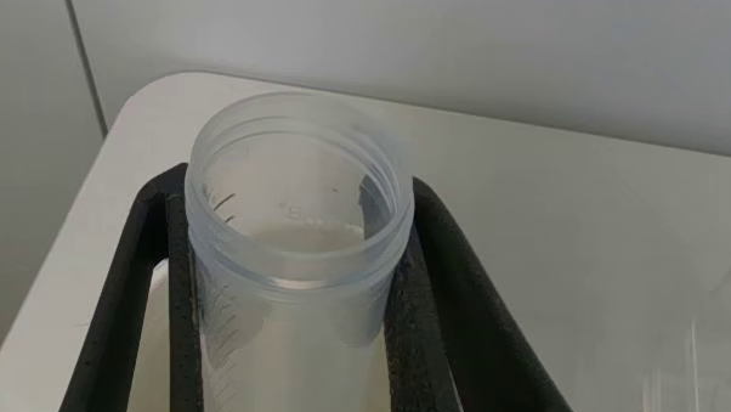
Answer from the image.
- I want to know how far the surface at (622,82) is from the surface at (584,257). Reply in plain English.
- The real-world distance between the surface at (622,82) and the surface at (584,257) is approximately 6.7 centimeters.
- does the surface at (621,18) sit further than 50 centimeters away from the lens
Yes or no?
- No
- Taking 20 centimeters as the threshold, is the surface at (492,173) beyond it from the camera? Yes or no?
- Yes
